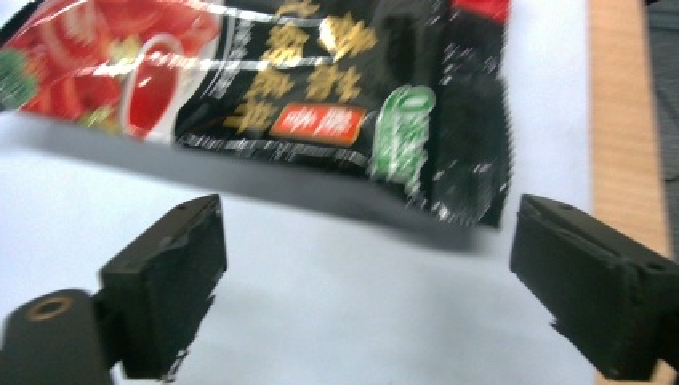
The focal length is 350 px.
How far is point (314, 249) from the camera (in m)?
0.140
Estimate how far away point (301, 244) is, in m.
0.141
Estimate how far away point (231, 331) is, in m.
0.130
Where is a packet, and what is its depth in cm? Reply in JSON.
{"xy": [305, 84], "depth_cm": 14.3}
